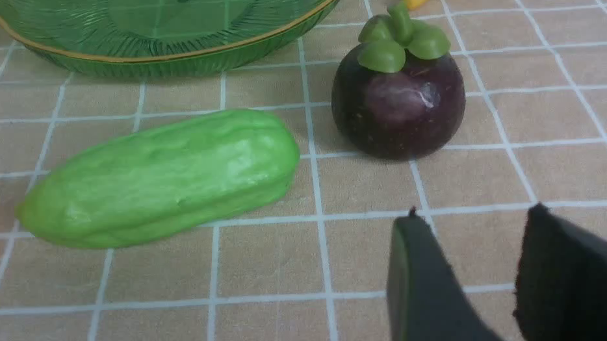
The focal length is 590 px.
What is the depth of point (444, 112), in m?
0.265
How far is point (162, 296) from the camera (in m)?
0.249
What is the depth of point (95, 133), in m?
0.328
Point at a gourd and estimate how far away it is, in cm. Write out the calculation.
Location: (179, 176)
Endpoints: (20, 222), (296, 143)
Size in the image = sqrt((296 - 20)^2 + (222 - 143)^2) = 287 px
Physical size: about 12.4 cm
Distance = focal length * physical size / size in the image = 590 * 12.4 / 287 = 25.5 cm
